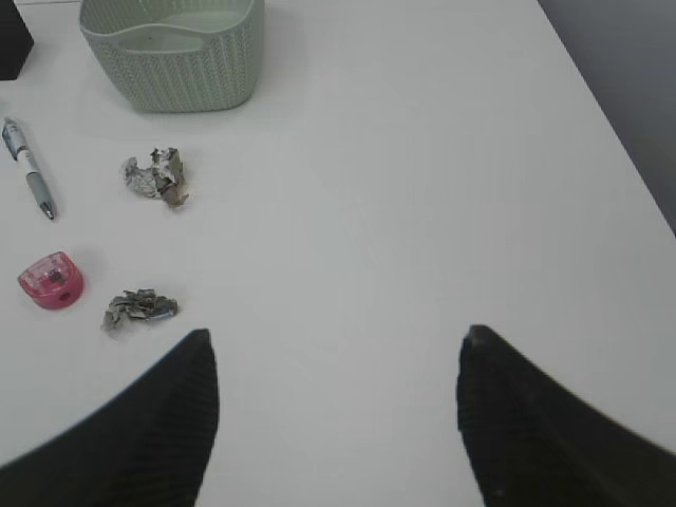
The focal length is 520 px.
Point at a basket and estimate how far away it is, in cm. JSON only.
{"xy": [174, 54], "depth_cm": 43.9}
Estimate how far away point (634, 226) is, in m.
0.42
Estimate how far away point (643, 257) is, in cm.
40.5
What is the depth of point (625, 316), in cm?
37.5
